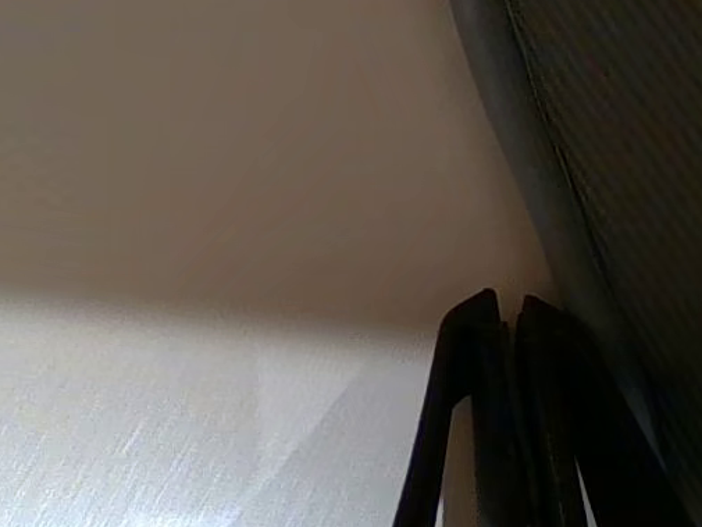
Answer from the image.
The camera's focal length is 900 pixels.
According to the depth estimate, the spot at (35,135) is 6 inches from the camera.
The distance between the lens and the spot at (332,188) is 6 inches.
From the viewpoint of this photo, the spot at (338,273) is 6 inches away.
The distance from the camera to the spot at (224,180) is 6 inches.
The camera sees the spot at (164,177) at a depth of 6 inches.
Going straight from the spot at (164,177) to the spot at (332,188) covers 1 inch.
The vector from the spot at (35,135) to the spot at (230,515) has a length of 3 inches.
